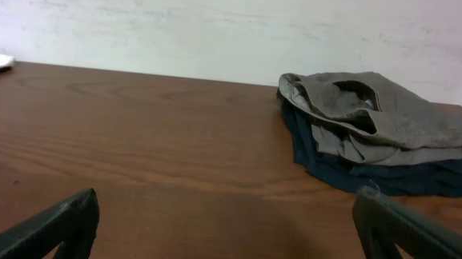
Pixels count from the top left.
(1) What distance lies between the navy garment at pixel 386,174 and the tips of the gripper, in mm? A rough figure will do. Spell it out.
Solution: Three hundred thirty-two millimetres.
